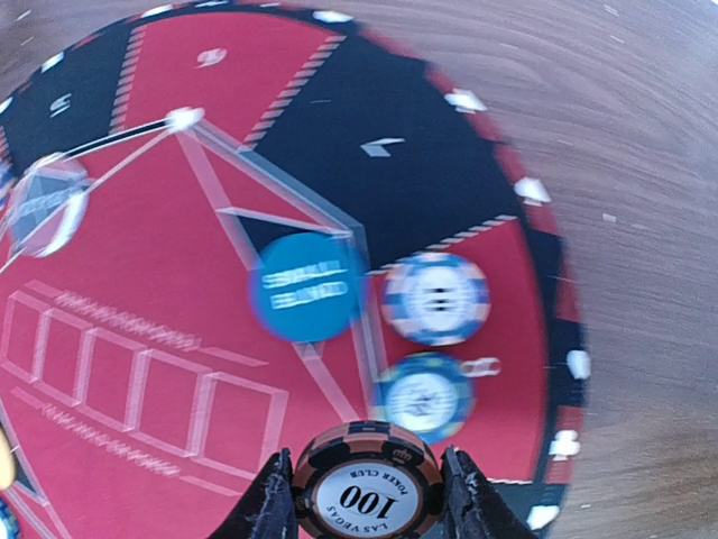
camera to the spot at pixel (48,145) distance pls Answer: 7.1 inches.
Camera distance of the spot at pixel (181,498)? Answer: 6.0 inches.
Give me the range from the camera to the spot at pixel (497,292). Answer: 6.7 inches.
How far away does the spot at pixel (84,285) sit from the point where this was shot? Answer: 6.6 inches.
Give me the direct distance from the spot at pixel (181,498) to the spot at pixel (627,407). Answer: 9.5 inches.
